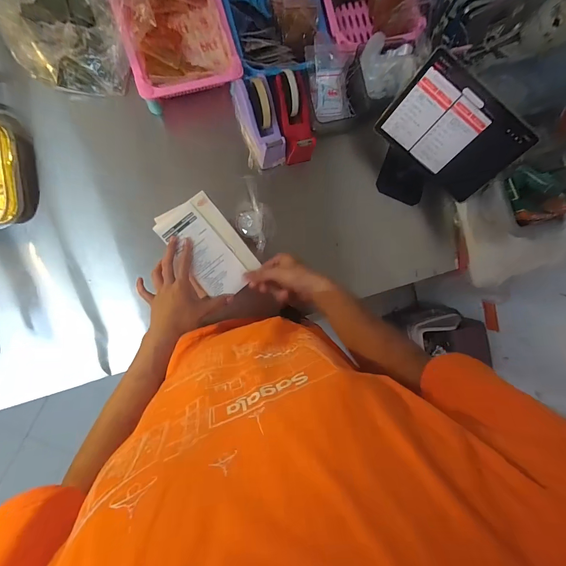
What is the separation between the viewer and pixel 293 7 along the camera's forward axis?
63.4cm

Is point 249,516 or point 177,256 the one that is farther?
point 177,256

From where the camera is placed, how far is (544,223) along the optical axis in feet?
2.221

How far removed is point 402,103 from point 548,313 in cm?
77.9

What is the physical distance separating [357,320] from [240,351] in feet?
0.624

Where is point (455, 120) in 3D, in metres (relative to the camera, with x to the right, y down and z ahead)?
(0.332, -0.312, 0.601)

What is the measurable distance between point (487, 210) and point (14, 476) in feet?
6.298

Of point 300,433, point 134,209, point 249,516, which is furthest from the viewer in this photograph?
point 134,209

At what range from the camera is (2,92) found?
26.13 inches

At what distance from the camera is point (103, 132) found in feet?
2.402

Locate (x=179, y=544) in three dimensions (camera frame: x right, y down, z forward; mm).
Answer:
(-58, 147, 175)

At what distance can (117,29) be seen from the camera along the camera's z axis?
22.41 inches

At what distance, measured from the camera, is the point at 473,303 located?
1.232 m

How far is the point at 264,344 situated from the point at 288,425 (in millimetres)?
157

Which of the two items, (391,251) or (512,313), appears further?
(512,313)

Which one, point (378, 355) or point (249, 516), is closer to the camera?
point (249, 516)

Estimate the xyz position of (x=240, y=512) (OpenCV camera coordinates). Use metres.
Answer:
(-0.025, 0.133, 0.181)

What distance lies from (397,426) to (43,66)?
816 millimetres

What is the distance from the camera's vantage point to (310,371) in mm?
277

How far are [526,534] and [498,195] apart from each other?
0.697 m

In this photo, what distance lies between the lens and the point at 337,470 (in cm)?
18.8

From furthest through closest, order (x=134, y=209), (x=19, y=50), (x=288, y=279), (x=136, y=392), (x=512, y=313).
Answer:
(x=512, y=313) > (x=134, y=209) > (x=19, y=50) > (x=288, y=279) > (x=136, y=392)

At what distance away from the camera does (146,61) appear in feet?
1.997
